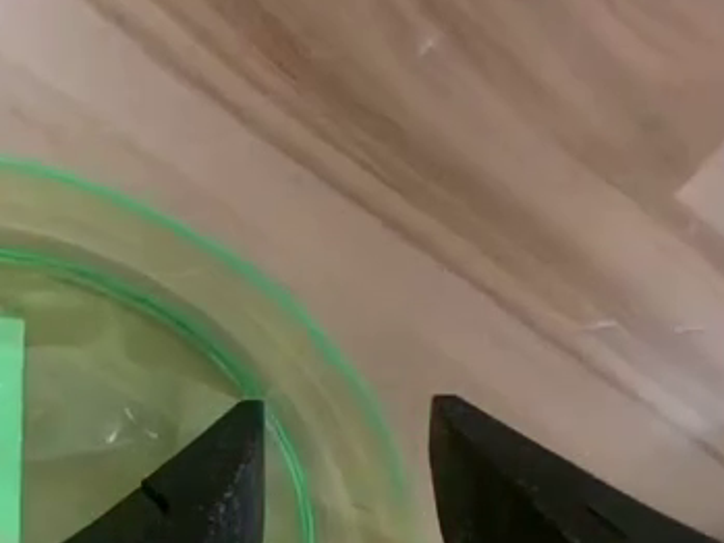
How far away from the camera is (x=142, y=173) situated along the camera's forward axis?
4.12 inches

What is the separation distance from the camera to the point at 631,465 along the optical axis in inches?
5.37

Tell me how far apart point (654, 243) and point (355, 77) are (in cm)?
5.9

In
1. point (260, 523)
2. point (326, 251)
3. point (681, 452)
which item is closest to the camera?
point (260, 523)

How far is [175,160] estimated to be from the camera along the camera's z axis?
0.344 ft

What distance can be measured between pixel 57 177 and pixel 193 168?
2.2cm

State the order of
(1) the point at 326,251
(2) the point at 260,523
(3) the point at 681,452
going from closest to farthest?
(2) the point at 260,523 < (1) the point at 326,251 < (3) the point at 681,452

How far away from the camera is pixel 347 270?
0.115 m

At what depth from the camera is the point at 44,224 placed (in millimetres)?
104

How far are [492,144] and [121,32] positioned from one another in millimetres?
60

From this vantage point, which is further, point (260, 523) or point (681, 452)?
point (681, 452)

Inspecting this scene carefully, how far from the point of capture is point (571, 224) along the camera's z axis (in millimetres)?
119

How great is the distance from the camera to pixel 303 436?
123mm

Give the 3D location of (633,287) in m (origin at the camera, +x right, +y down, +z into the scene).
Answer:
(0.047, 0.003, 0.124)

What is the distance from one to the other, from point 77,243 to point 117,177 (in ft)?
0.043

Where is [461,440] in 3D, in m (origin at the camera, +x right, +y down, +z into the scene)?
(0.013, 0.022, 0.089)

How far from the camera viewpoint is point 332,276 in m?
0.115

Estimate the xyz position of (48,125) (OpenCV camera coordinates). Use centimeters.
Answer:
(-4.8, -2.3, 10.0)

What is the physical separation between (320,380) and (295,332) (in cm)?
1.0

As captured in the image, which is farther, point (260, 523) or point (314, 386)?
point (314, 386)

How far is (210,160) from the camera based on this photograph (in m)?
0.106

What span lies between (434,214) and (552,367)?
1.48 inches

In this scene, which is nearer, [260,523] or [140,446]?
[260,523]
